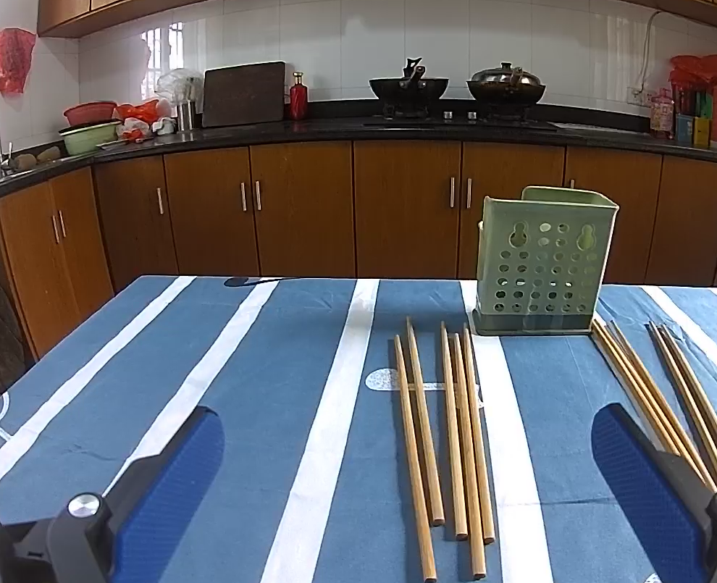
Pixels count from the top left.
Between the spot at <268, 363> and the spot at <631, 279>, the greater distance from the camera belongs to the spot at <631, 279>.
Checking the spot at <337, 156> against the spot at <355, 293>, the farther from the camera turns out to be the spot at <337, 156>.
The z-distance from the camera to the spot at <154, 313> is 0.52 m.
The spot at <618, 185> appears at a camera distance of 1.43 m.
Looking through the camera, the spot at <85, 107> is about 1.80 m away.
